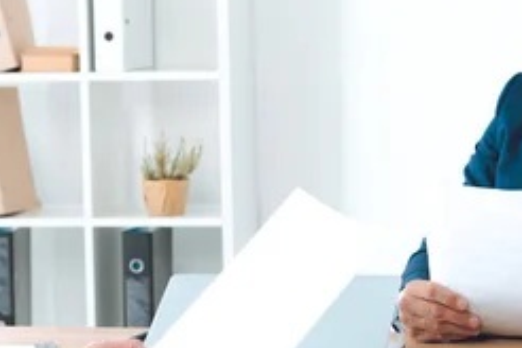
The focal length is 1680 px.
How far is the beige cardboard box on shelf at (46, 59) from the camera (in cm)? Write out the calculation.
Endpoints: (20, 59), (78, 59)
Physical span ≈ 15.7 cm
Span in the image = 78 - 20 = 58 px
Distance from the camera = focal length · physical span / span in the image = 1680 · 15.7 / 58 = 454.8 cm
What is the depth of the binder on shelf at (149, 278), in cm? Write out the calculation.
Endpoints: (146, 228), (146, 326)
Physical span ≈ 26.2 cm
Span in the image = 326 - 228 = 98 px
Distance from the camera = focal length · physical span / span in the image = 1680 · 26.2 / 98 = 449.1 cm
